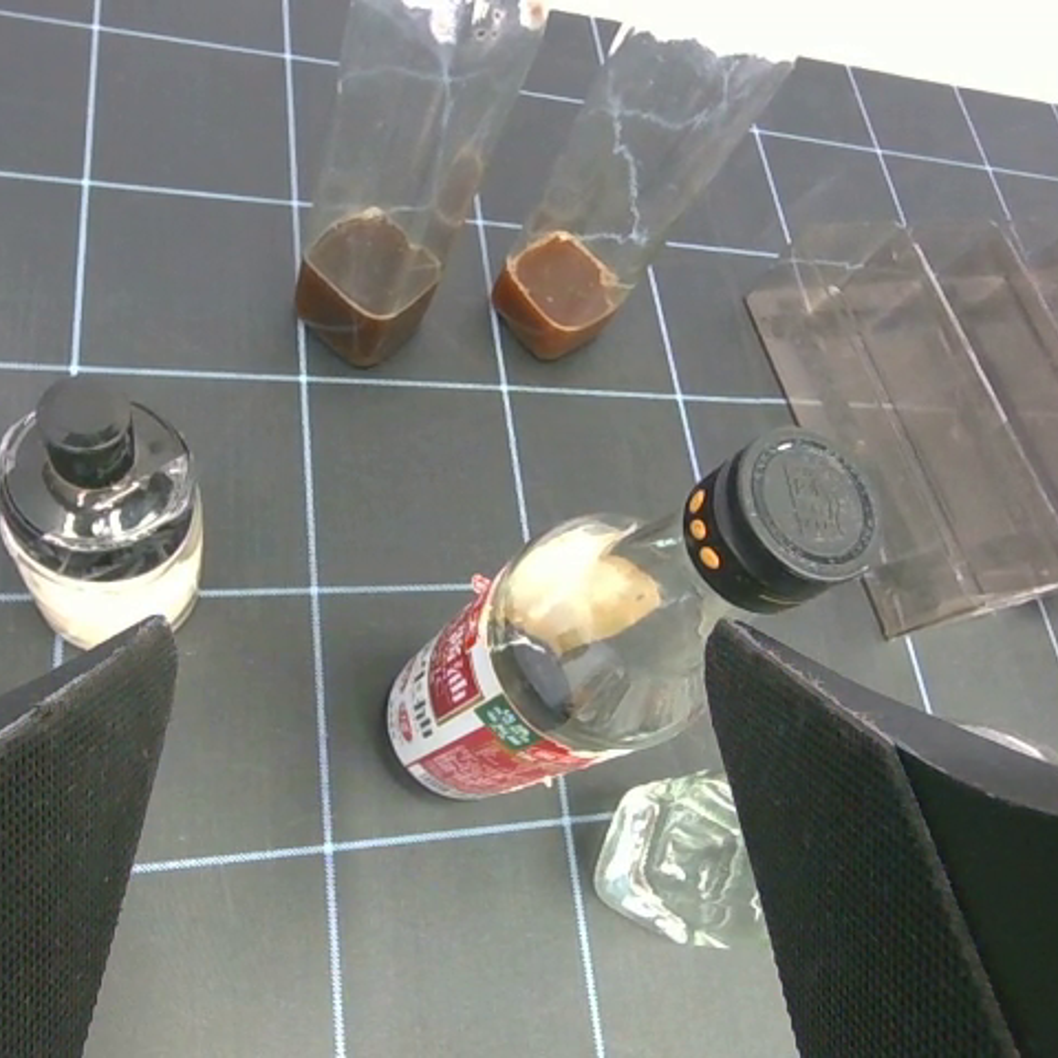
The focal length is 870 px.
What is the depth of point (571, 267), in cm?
42.3
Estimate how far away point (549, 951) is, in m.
0.354
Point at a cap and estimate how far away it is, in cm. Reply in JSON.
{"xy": [781, 519], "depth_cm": 15.5}
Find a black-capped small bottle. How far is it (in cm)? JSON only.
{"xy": [95, 472], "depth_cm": 24.5}
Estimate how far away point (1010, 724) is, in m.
0.463
